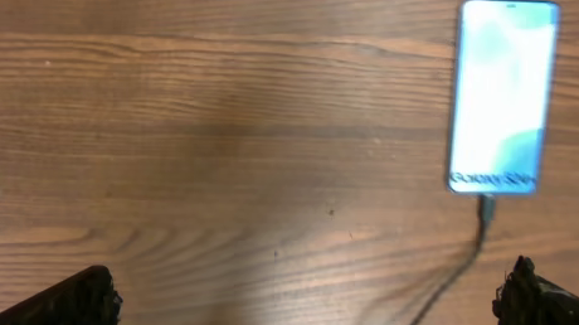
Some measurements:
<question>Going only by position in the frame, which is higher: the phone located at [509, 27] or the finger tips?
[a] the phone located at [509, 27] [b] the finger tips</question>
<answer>a</answer>
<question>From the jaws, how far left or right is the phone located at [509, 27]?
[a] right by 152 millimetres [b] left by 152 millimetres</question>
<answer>a</answer>
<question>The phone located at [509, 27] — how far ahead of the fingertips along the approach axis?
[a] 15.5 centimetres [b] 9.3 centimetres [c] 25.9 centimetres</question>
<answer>c</answer>
